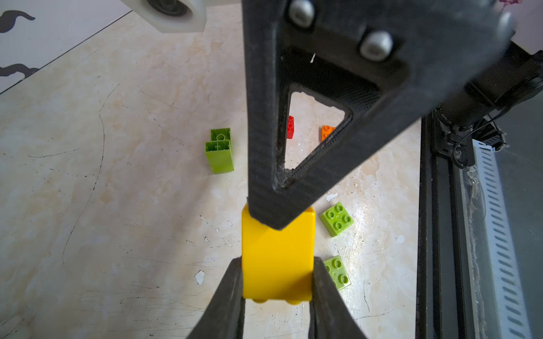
Operator: Confirm or deny: the small green brick at (217,149) is wider than 1 centimeter.
Robot: yes
Operator: Could you estimate how far the small lime-green studded brick at (336,270) is from the camera?
Robot: approximately 22.8 centimeters
